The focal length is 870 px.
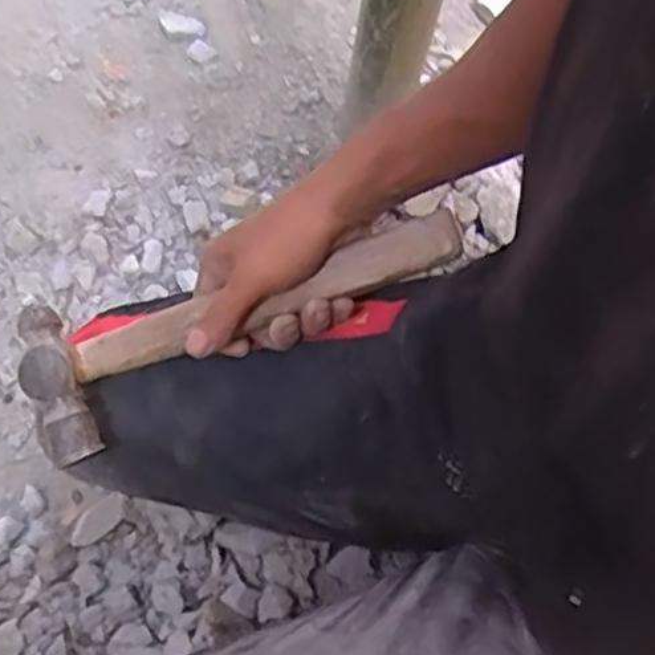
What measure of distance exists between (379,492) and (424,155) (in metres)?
0.203

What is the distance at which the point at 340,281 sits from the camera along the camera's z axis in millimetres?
533

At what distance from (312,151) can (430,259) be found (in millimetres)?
398

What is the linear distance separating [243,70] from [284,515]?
56.4cm

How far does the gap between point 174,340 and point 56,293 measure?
32.7cm

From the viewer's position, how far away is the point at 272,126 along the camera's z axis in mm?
905

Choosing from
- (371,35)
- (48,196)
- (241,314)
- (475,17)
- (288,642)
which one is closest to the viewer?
(288,642)

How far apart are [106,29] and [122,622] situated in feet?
1.962

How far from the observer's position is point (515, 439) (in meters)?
0.439

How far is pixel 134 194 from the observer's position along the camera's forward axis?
871 mm

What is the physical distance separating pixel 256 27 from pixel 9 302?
40.3cm

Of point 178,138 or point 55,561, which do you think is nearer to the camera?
point 55,561

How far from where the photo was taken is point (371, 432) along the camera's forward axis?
20.88 inches

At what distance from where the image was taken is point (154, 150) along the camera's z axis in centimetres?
89.6

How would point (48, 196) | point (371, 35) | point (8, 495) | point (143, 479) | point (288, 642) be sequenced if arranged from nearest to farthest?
point (288, 642) < point (143, 479) < point (371, 35) < point (8, 495) < point (48, 196)

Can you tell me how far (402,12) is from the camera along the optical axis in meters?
0.666

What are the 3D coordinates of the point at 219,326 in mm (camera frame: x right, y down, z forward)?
(-65, 0, 520)

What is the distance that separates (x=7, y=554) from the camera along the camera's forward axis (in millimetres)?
730

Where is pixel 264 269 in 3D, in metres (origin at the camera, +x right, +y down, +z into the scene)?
(-0.038, -0.034, 0.517)

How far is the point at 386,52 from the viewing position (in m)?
0.687

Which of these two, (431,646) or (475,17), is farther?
(475,17)

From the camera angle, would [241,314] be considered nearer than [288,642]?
No

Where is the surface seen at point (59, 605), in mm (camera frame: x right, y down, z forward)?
(-215, 222, 702)
